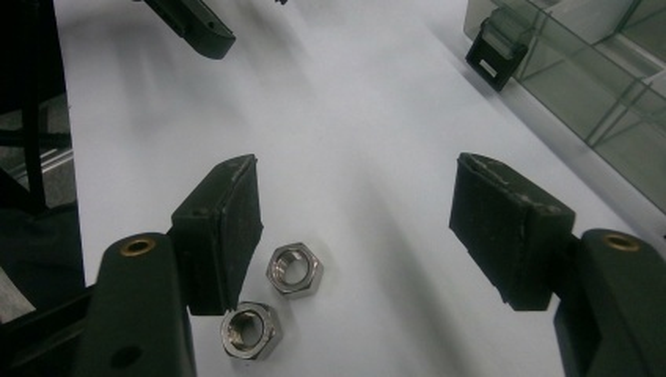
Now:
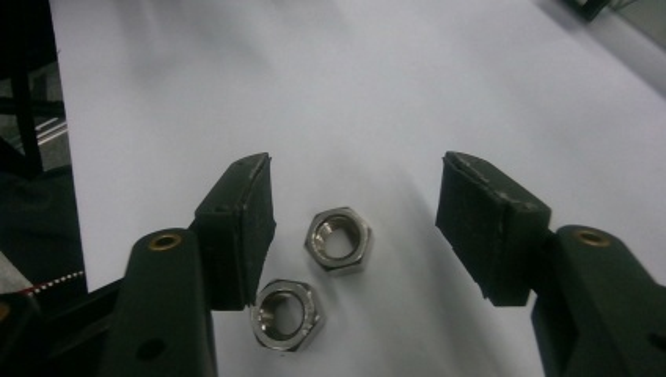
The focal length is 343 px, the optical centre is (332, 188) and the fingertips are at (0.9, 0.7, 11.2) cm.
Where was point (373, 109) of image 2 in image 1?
[328, 160]
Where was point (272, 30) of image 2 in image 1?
[250, 92]
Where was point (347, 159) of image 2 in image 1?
[306, 202]
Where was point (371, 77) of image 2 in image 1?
[329, 133]
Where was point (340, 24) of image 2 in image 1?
[305, 87]
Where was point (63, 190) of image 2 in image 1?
[68, 225]
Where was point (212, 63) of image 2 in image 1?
[200, 119]
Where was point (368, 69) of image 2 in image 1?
[326, 126]
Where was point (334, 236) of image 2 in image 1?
[290, 267]
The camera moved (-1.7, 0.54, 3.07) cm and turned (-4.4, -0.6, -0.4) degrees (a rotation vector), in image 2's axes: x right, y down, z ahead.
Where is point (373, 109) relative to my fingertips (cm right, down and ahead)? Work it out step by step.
Match in image 1: (328, 160)
Lens distortion: small
Without the rotation = (328, 160) rotated by (4.4, 0.6, 0.4) degrees = (332, 133)
Shift in x = 332 − 373 = -41 px
Pixels from centre = 332 − 332 = 0 px
Depth = (focal length × move right − pixels from centre × move ahead) ÷ shift = (343 × (-1.7) − 0 × 3.07) ÷ (-41) = (-583.1 − 0) ÷ (-41) = -583.1 ÷ (-41) = 14.2 cm
Right of the camera = (x − centre x) × depth ÷ focal length = (373 − 332) × 14.2 ÷ 343 = 1.7 cm
Down from the camera = (y − centre y) × depth ÷ focal length = (109 − 188) × 14.2 ÷ 343 = -3.3 cm
Offset = (right, down, depth) − fingertips = (1.7, -3.3, 14.2) − (0.9, 0.7, 11.2) = (0.8, -4.0, 3.0) cm
If I closed now, would that point be between the fingertips? no
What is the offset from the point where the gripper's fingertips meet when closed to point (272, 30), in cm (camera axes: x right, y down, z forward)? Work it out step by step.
Match in image 1: (250, 92)
Lens distortion: small
Without the rotation = (250, 92) rotated by (4.4, 0.6, 0.4) degrees = (253, 63)
Shift in y = 63 − 30 = 33 px
Pixels from centre = 63 − 188 = -125 px
Depth = (focal length × move down − pixels from centre × move ahead) ÷ shift = (343 × 0.54 − (-125) × 3.07) ÷ 33 = (185.22 − (-383.75)) ÷ 33 = 568.97 ÷ 33 = 17.2 cm
Right of the camera = (x − centre x) × depth ÷ focal length = (272 − 332) × 17.2 ÷ 343 = -3.0 cm
Down from the camera = (y − centre y) × depth ÷ focal length = (30 − 188) × 17.2 ÷ 343 = -7.9 cm
Offset = (right, down, depth) − fingertips = (-3.0, -7.9, 17.2) − (0.9, 0.7, 11.2) = (-3.9, -8.6, 6.0) cm
If I closed now, would that point be between the fingertips? no
